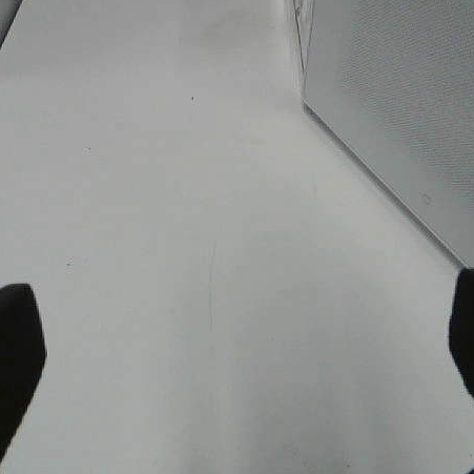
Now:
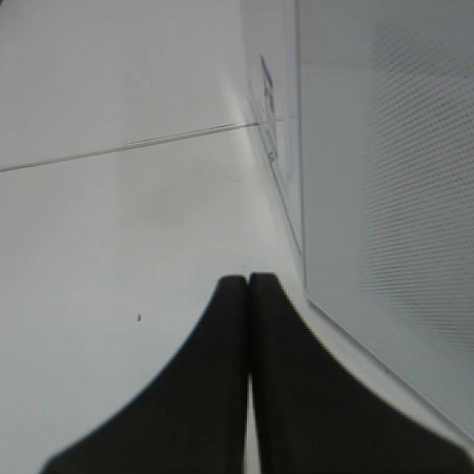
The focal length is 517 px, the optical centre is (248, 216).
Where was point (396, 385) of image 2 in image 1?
[345, 159]
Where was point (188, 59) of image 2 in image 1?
out of view
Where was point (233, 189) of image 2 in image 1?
[267, 34]
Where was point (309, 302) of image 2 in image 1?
[305, 105]
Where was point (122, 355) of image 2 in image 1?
[179, 119]
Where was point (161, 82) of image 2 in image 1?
out of view
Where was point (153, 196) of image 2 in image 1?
[208, 28]
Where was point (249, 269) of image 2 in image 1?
[268, 86]
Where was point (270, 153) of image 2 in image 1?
[299, 10]
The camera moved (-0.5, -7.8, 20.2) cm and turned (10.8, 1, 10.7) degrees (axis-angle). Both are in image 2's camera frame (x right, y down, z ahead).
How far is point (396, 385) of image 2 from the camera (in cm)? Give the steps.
In image 1: (345, 159)
Lens distortion: small
Corrected for the turn = (345, 159) rotated by (-10.8, -1, -10.7) degrees = (332, 240)
Shift in y = 240 - 385 = -145 px
Pixels from centre = 240 - 216 = 24 px
Depth = (focal length * move down - pixels from centre * move ahead) / shift = (517 * (-7.8) - 24 * 20.2) / (-145) = (-4032.6 - 484.8) / (-145) = -4517.4 / (-145) = 31.2 cm
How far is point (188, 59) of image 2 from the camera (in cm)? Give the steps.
In image 1: out of view, so can't triangulate
Depth ~ 70.2 cm
